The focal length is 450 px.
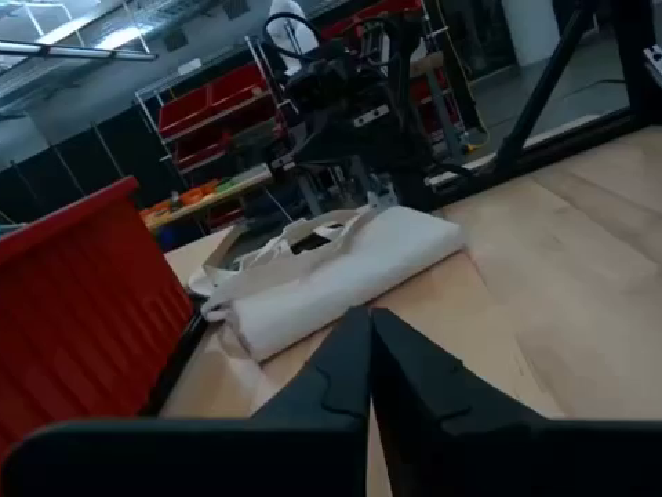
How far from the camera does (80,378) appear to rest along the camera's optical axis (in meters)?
0.380

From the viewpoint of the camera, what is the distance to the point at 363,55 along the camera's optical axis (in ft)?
2.314

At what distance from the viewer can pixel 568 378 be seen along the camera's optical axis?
1.039 feet

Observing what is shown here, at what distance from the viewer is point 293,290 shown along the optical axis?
0.584m

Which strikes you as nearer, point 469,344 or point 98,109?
point 469,344

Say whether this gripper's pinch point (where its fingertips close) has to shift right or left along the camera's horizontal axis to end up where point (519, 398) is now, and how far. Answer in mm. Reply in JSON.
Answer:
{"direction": "right", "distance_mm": 124}

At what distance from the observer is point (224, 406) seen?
1.555 feet

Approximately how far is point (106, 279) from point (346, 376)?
0.474 meters

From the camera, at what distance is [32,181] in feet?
14.851

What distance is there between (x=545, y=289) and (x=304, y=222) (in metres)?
0.479

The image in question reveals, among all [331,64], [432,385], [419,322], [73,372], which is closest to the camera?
[432,385]

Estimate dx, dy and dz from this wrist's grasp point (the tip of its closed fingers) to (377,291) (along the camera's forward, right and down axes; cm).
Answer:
(42.3, 4.4, 3.2)

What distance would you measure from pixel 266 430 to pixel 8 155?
5.818 metres

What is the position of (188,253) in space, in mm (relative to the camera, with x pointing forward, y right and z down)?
(1027, -328, 11)

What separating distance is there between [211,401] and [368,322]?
0.449m

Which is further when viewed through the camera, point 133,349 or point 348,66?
point 348,66

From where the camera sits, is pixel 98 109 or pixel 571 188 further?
pixel 98 109

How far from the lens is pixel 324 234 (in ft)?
2.508

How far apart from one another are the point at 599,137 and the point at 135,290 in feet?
2.303

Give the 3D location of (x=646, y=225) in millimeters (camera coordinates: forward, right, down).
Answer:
(447, 320, -23)

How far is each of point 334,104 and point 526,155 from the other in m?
0.354

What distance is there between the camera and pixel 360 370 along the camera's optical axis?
0.234 ft

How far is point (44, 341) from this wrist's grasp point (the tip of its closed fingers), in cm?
34.9

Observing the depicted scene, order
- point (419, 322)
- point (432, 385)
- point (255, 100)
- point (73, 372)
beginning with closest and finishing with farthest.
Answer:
1. point (432, 385)
2. point (73, 372)
3. point (419, 322)
4. point (255, 100)

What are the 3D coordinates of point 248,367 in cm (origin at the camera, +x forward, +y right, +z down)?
(52.4, -9.6, 14.0)

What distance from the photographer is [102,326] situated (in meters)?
0.438

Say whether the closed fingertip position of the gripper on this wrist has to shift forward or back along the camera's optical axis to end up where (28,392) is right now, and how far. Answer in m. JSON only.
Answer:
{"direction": "forward", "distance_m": 0.212}
